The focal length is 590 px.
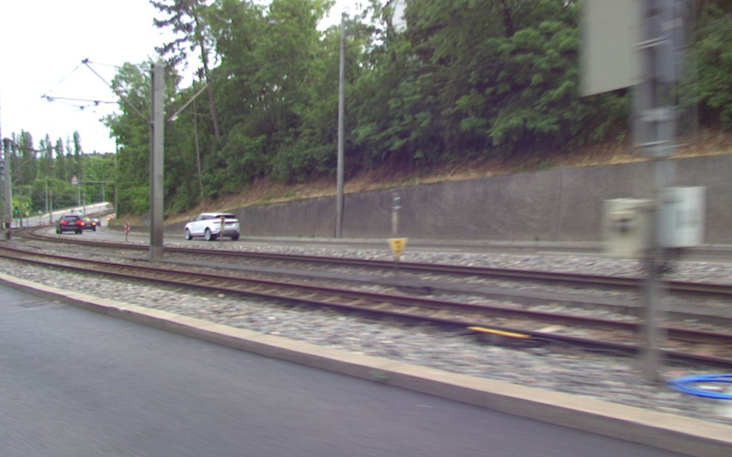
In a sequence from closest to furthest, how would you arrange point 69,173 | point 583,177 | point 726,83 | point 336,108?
point 726,83 < point 583,177 < point 336,108 < point 69,173

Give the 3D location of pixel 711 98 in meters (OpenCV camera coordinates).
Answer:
(12.13, -4.45, 20.20)

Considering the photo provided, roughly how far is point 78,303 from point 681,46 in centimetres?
967

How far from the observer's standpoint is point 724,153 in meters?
19.1

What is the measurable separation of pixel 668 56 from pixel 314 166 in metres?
33.6

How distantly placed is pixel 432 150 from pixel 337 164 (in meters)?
7.60

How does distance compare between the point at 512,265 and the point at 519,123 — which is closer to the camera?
the point at 512,265

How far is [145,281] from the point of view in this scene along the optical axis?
1401 cm

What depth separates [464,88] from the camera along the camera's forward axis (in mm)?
27851

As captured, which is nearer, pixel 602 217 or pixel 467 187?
pixel 602 217

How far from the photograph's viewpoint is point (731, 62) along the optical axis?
20248 millimetres

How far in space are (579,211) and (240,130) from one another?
87.5 ft

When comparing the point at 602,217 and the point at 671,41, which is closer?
the point at 671,41

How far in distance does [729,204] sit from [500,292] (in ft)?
43.0

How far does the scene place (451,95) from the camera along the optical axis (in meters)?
28.0

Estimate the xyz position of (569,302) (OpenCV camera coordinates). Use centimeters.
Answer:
(323, 114, 931)

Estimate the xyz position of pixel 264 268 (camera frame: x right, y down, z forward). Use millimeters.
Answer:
(-2624, 1009, 15452)

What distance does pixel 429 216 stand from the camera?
27.6m

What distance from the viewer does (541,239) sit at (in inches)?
927

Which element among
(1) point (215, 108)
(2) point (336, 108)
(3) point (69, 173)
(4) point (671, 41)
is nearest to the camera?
(4) point (671, 41)

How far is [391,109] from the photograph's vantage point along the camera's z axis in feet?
107

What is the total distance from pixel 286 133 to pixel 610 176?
23370mm

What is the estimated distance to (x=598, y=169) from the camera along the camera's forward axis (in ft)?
72.6
